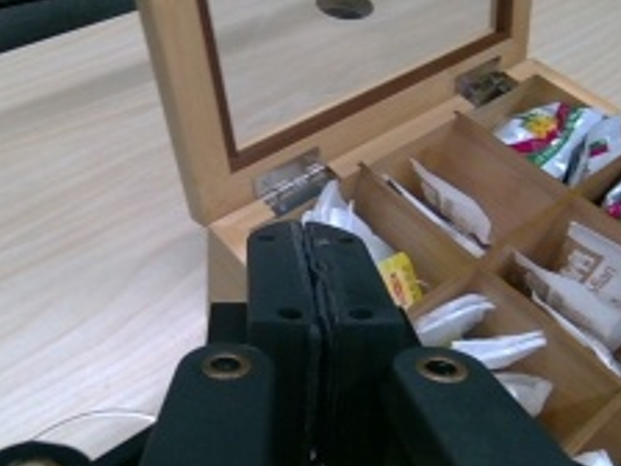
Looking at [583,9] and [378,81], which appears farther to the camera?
[583,9]

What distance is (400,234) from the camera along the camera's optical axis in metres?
0.28

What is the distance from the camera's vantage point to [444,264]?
0.27 meters

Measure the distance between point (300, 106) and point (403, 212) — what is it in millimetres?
66

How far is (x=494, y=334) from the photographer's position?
0.26m

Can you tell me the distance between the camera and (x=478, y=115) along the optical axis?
331 millimetres

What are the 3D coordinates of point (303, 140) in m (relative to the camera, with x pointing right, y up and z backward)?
(-0.004, 0.041, -0.271)

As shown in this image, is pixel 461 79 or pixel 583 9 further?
pixel 583 9

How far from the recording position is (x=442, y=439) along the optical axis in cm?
6.3

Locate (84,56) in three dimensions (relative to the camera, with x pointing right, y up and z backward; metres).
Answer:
(-0.170, 0.133, -0.438)

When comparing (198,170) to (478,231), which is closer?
(198,170)

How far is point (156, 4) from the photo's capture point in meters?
0.20

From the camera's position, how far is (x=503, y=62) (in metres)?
0.35

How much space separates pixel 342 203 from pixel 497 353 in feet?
0.30

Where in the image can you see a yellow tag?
(403,281)

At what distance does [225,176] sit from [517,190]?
14.9cm

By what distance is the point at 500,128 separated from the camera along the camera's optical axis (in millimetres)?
344

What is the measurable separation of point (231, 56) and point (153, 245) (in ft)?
0.43
